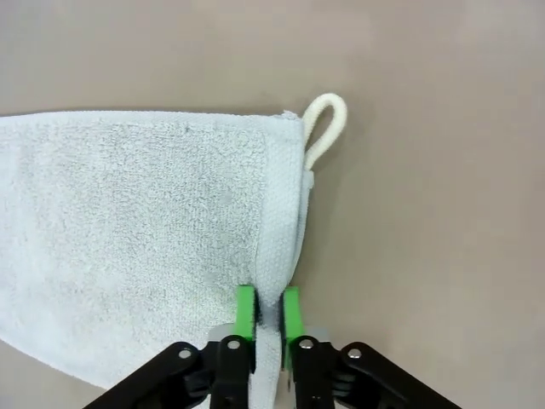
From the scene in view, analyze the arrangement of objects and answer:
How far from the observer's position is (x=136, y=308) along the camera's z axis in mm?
160

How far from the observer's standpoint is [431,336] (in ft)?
0.51

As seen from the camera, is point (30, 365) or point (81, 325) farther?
point (30, 365)

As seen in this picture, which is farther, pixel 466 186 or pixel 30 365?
pixel 30 365

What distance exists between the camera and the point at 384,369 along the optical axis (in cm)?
8.4

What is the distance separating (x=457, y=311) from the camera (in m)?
0.15

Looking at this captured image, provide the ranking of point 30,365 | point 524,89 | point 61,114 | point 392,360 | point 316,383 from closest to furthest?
point 316,383
point 524,89
point 61,114
point 392,360
point 30,365

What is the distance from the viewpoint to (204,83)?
130 millimetres

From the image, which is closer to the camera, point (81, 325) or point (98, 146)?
point (98, 146)

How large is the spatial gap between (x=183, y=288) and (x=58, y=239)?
3.43 inches

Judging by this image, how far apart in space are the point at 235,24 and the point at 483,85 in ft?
0.40

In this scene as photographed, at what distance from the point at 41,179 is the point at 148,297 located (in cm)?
9.8

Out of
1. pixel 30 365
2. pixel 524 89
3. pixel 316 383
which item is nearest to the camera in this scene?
pixel 316 383

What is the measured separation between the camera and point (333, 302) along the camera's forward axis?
15.3cm

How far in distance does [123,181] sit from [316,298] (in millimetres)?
115

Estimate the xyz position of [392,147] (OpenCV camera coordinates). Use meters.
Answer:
(0.053, -0.028, 0.131)

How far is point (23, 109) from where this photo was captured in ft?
0.46

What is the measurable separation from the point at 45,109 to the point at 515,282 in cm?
29.9

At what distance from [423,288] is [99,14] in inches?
8.99

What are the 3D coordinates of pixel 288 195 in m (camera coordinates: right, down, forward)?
(0.006, -0.007, 0.136)

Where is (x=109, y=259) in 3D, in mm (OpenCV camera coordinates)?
(-92, 27, 155)

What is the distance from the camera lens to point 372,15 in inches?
4.56

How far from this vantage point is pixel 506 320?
0.15 meters
